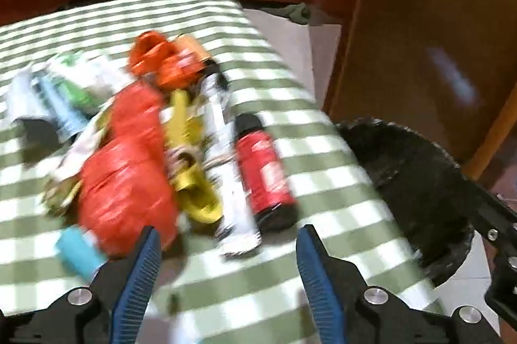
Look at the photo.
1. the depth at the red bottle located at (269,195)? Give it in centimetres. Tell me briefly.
The red bottle located at (269,195) sits 15.3 cm from the camera.
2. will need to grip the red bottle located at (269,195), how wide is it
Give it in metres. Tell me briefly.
The estimated width of the red bottle located at (269,195) is 0.021 m.
